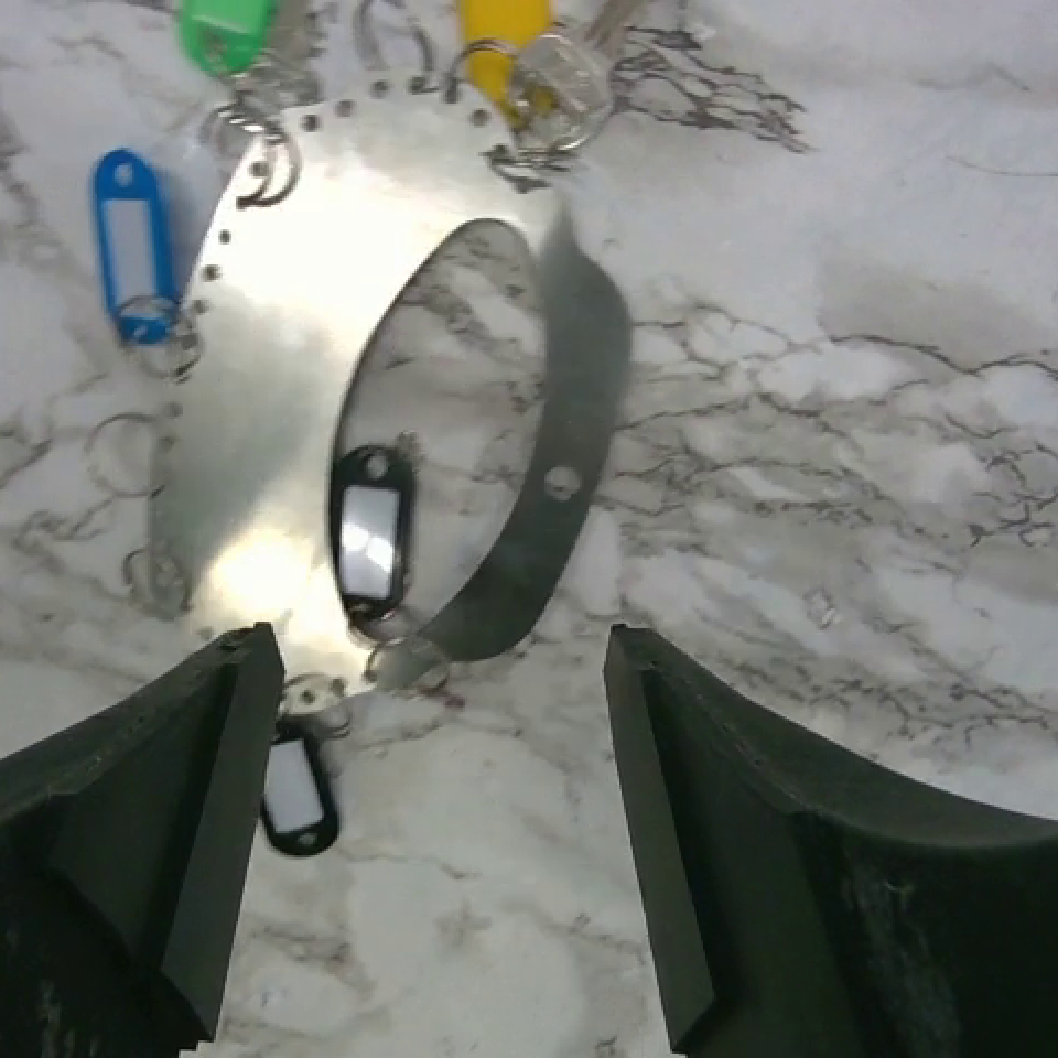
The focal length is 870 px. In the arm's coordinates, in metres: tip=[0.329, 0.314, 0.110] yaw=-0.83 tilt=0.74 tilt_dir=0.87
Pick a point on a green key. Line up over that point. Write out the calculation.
Green key: at (236, 34)
Spot straight below the gripper: (491, 561)
Error right in the image ≈ -0.062 m
Error up in the image ≈ 0.138 m
Image right, in the arm's axes = (cos(yaw), sin(yaw)) = (cos(-0.83), sin(-0.83)) = (0.675, -0.738)
Image up, in the arm's axes = (-sin(yaw), cos(yaw)) = (0.738, 0.675)
Move = error right × image right + error up × image up = -0.062 × (0.675, -0.738) + 0.138 × (0.738, 0.675) = (0.060, 0.139) m
Goal = tip + move = (0.329, 0.314) + (0.060, 0.139) = (0.389, 0.453) m
Length of the move = √(0.060² + 0.139²) = 0.151 m
Lined up before the move (within 0.02 m)? 0.151 ≥ 0.02, so no
